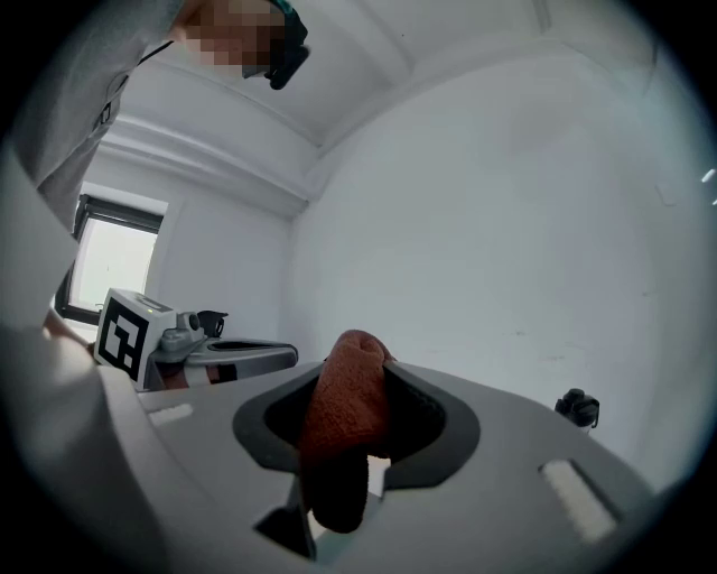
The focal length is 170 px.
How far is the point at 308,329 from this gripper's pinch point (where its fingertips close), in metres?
1.025

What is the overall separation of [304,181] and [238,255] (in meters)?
0.779

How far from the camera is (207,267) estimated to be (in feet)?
3.204

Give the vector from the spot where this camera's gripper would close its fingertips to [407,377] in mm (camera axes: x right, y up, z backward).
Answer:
(32, 3, 26)

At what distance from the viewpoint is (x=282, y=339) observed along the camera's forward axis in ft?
4.128

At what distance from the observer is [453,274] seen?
54.8 cm

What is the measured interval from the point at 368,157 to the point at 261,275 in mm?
1187

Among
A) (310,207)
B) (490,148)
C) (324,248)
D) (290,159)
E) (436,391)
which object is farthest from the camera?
(290,159)

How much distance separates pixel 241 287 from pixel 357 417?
1.420 meters

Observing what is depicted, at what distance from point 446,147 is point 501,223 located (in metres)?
0.454

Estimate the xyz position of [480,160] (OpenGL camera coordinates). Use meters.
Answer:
(0.480, 0.485, -0.502)

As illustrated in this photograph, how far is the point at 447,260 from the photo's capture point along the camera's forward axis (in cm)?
56.8

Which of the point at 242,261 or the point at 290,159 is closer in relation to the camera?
the point at 242,261

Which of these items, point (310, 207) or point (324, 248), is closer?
point (324, 248)

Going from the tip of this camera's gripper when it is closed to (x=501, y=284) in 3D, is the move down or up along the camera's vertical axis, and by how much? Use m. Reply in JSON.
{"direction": "up", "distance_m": 0.049}

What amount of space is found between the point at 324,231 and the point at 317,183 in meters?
0.588

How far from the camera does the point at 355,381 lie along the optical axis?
7.8 cm

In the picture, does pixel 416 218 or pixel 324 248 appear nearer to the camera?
pixel 416 218

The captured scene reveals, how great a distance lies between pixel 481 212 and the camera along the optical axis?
50.0 centimetres

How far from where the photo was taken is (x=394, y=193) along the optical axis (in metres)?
0.769

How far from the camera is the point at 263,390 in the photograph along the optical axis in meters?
0.061

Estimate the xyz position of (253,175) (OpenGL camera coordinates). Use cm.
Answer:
(-73.1, 74.4, -94.7)

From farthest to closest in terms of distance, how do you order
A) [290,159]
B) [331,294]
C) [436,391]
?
[290,159], [331,294], [436,391]

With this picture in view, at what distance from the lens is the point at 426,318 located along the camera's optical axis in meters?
0.588

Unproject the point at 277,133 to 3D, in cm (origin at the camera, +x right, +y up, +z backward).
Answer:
(-89.1, 161.7, -137.9)

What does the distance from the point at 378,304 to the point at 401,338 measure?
0.179 metres

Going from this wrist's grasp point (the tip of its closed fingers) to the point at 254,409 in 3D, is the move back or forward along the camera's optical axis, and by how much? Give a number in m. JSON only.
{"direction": "back", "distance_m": 0.059}
